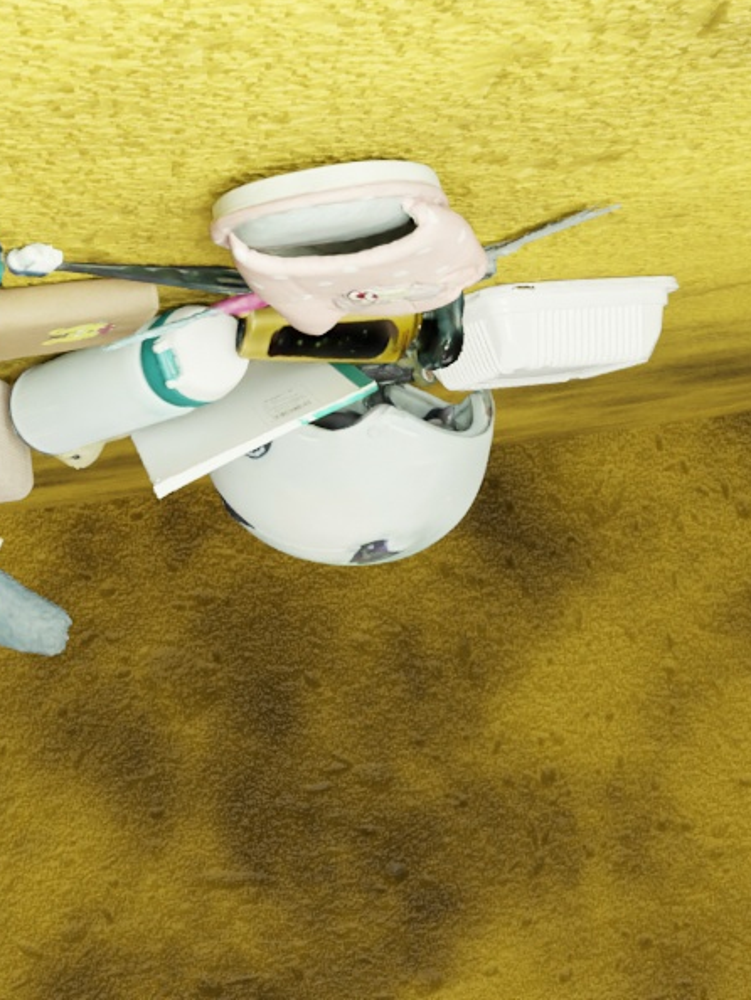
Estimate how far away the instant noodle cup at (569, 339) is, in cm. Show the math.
Edge pixels: (433, 371), (652, 353)
Real size parallel to the image plane ≈ 15.9 cm
Size in pixels = √((652 − 433)² + (371 − 353)²) = 220 px
Focal length ≈ 1550 px
Depth = focal length × real size ÷ size in pixels = 1550 × 15.9 ÷ 220 = 112.0 cm
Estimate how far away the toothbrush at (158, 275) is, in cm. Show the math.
Edge pixels: (3, 256), (244, 280)
Real size parallel to the image plane ≈ 12.5 cm
Size in pixels = √((244 − 3)² + (280 − 256)²) = 242 px
Depth = focal length × real size ÷ size in pixels = 1550 × 12.5 ÷ 242 = 80.1 cm
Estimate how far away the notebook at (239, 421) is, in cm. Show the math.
Edge pixels: (144, 470), (356, 366)
Real size parallel to the image plane ≈ 15.6 cm
Size in pixels = √((356 − 144)² + (470 − 366)²) = 236 px
Depth = focal length × real size ÷ size in pixels = 1550 × 15.6 ÷ 236 = 102.5 cm
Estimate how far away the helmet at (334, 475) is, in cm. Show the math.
Edge pixels: (233, 518), (492, 400)
Real size parallel to the image plane ≈ 23.9 cm
Size in pixels = √((492 − 233)² + (518 − 400)²) = 285 px
Depth = focal length × real size ÷ size in pixels = 1550 × 23.9 ÷ 285 = 130.0 cm
